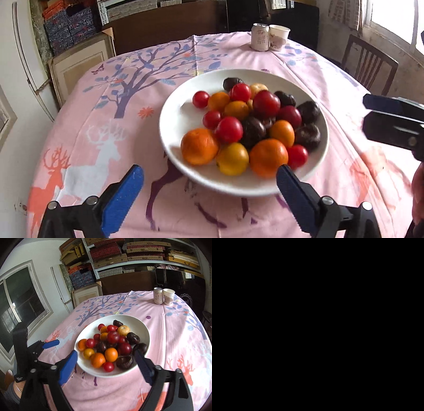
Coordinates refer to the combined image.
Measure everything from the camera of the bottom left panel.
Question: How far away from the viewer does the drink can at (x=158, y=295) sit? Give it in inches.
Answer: Somewhere near 14.2 in.

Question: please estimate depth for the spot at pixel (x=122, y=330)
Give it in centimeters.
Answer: Its depth is about 26.2 cm.

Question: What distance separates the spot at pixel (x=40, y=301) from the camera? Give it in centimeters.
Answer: Close to 99.7 cm.

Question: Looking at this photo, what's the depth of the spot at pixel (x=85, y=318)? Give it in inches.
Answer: It's roughly 19.2 in from the lens.

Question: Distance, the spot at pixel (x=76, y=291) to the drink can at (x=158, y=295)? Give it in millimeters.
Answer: Somewhere around 1452 mm.

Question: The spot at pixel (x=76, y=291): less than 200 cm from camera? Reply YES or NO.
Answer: YES

